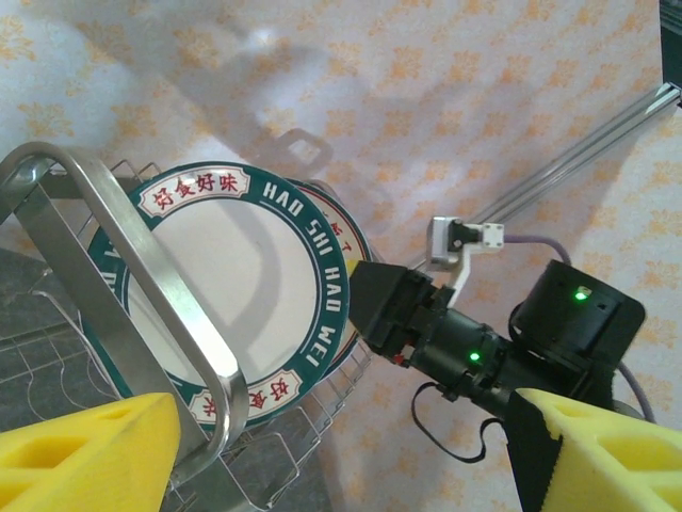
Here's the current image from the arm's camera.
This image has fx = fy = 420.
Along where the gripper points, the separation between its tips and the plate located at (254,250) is 19.7cm.
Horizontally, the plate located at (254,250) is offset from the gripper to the left.
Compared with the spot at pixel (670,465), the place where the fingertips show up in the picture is higher.
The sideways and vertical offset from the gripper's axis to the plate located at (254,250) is 6.1cm left and 5.2cm down.
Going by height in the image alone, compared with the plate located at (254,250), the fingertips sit lower.
